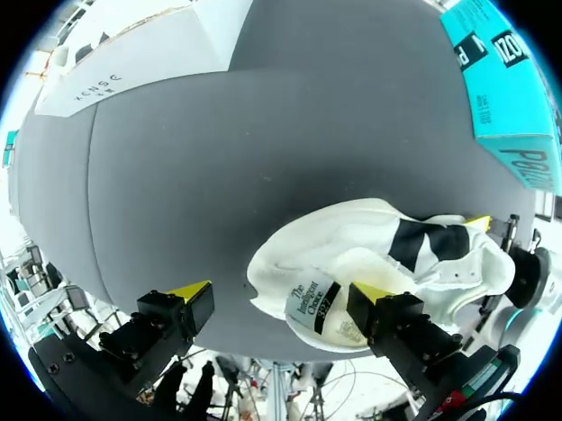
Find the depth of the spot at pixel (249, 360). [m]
0.806 meters
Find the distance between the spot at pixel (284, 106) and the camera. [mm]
159 millimeters
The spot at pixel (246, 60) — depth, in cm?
14.9 centimeters
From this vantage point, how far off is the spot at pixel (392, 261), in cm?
11.9 centimeters
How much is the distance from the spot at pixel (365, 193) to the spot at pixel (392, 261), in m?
0.076 meters
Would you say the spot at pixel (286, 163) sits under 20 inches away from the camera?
yep
